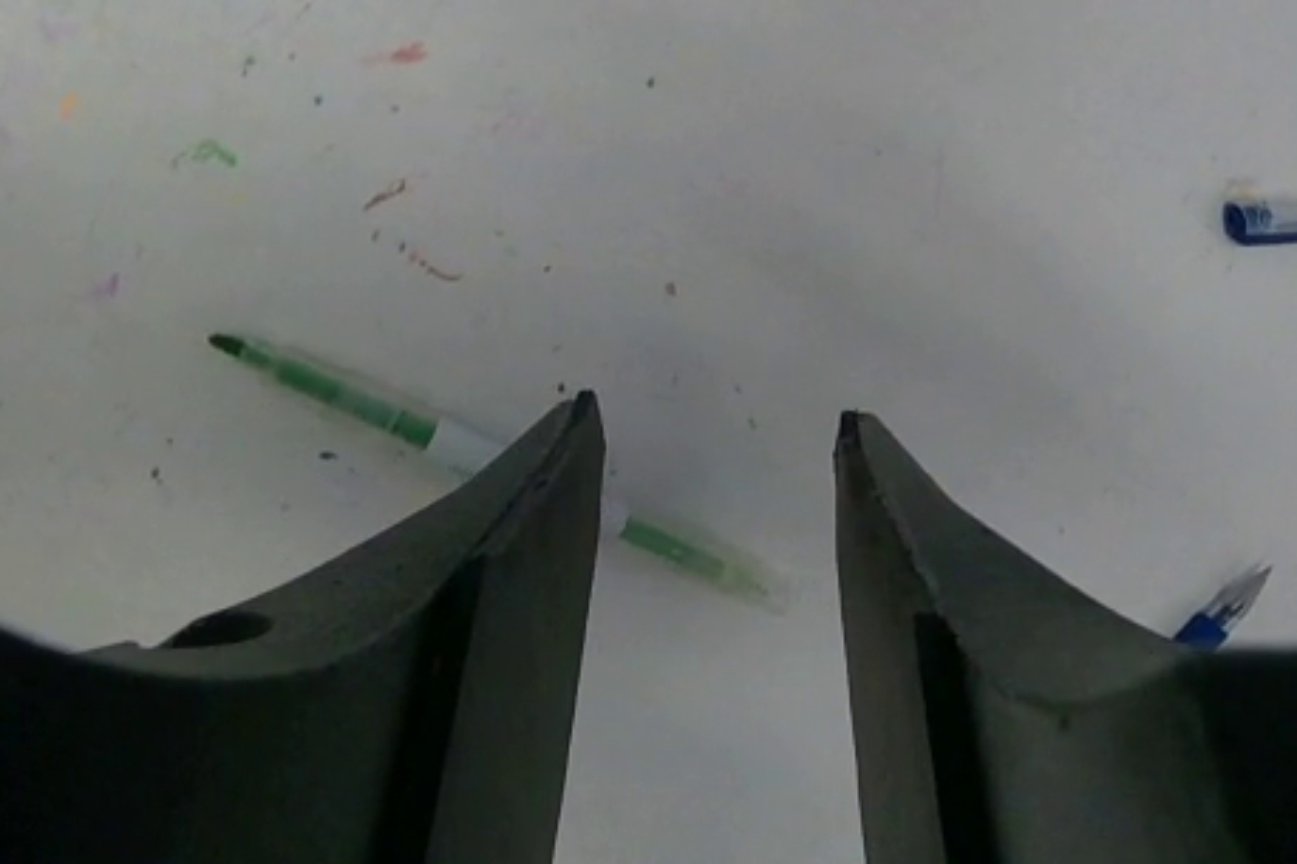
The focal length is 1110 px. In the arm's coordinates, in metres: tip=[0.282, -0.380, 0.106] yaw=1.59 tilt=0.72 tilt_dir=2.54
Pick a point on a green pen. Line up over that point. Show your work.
Green pen: pixel (463, 448)
Spot straight below the gripper: (535, 256)
Offset right in the picture: about -0.018 m
Offset up in the picture: about -0.040 m
Picture right, in the arm's axes = (cos(yaw), sin(yaw)) = (cos(1.59), sin(1.59)) = (-0.019, 1.000)
Picture up, in the arm's axes = (-sin(yaw), cos(yaw)) = (-1.000, -0.019)
Move = offset right * picture right + offset up * picture up = -0.018 * (-0.019, 1.000) + (-0.040) * (-1.000, -0.019) = (0.040, -0.017) m
Target = tip + move = (0.282, -0.380) + (0.040, -0.017) = (0.322, -0.397) m
Distance to move = sqrt(0.040^2 + (-0.017)^2) = 0.043 m
Lined up before the move (within 0.02 m)? 0.043 >= 0.02, so no
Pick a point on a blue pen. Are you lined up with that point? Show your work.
Blue pen: pixel (1236, 596)
Spot straight below the gripper: (535, 256)
Offset right in the picture: about 0.212 m
Offset up in the picture: about -0.133 m
Picture right, in the arm's axes = (cos(yaw), sin(yaw)) = (cos(1.59), sin(1.59)) = (-0.019, 1.000)
Picture up, in the arm's axes = (-sin(yaw), cos(yaw)) = (-1.000, -0.019)
Move = offset right * picture right + offset up * picture up = 0.212 * (-0.019, 1.000) + (-0.133) * (-1.000, -0.019) = (0.129, 0.215) m
Target = tip + move = (0.282, -0.380) + (0.129, 0.215) = (0.411, -0.165) m
Distance to move = sqrt(0.129^2 + 0.215^2) = 0.251 m
Lined up (within 0.02 m)? 0.251 >= 0.02, so no
